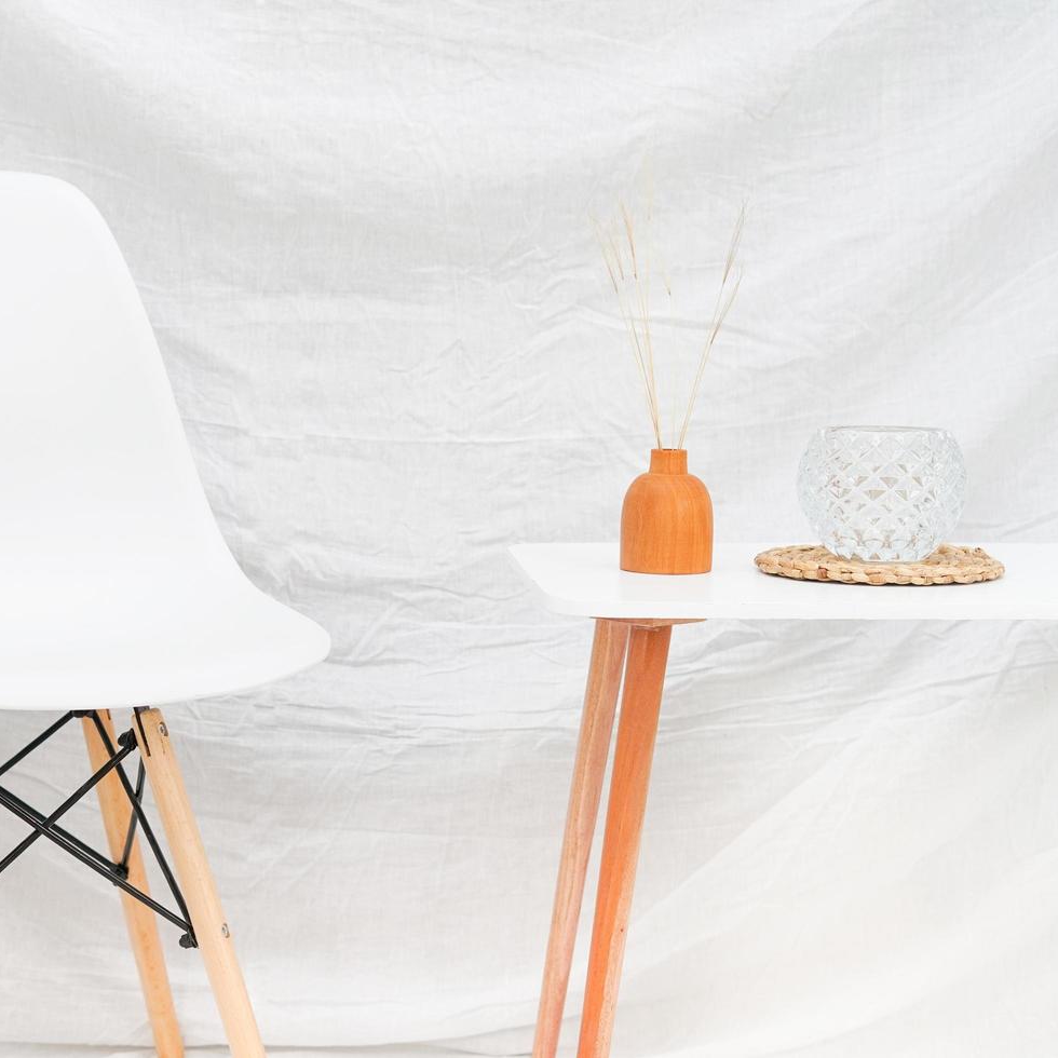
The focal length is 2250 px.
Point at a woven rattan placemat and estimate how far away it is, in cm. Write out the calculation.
Position in the image: (881, 573)
Edge pixels: (755, 564), (1002, 570)
Apparent span = sqrt((1002 - 755)^2 + (570 - 564)^2) = 247 px
Actual span ≈ 18.4 cm
Distance = focal length * actual span / apparent span = 2250 * 18.4 / 247 = 167.6 cm
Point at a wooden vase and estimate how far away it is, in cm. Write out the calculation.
Position in the image: (667, 519)
Edge pixels: (667, 449), (667, 571)
Apparent span = 571 - 449 = 122 px
Actual span ≈ 9.2 cm
Distance = focal length * actual span / apparent span = 2250 * 9.2 / 122 = 169.7 cm
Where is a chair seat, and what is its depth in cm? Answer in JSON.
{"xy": [36, 642], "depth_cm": 172.5}
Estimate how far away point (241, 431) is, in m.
2.198
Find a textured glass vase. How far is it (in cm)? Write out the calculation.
Position in the image: (881, 490)
Edge pixels: (799, 489), (962, 492)
Apparent span = sqrt((962 - 799)^2 + (492 - 489)^2) = 163 px
Actual span ≈ 12.4 cm
Distance = focal length * actual span / apparent span = 2250 * 12.4 / 163 = 171.2 cm
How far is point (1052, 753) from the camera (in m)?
2.128
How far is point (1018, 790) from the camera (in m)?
2.133
